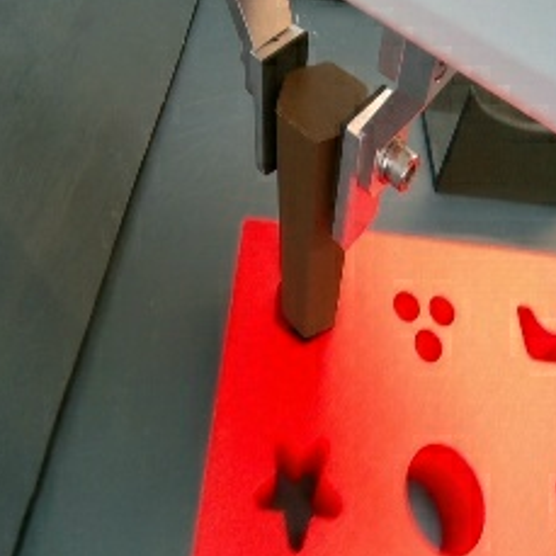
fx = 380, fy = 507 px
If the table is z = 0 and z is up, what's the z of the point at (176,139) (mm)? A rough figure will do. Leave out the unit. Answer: 0
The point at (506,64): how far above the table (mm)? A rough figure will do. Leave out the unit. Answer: 197
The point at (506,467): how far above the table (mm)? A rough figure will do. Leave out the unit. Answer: 50
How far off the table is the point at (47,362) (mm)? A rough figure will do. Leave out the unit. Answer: 20
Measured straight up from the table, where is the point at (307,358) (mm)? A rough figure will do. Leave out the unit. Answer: 50
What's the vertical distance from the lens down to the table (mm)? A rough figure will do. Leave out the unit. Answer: 231
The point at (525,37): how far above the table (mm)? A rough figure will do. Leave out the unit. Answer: 201
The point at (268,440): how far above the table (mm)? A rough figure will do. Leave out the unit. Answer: 50
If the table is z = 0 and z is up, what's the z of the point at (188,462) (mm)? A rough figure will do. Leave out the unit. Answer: 0
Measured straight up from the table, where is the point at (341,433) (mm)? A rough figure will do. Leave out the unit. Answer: 50
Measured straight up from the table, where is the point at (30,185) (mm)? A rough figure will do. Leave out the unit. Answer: 60
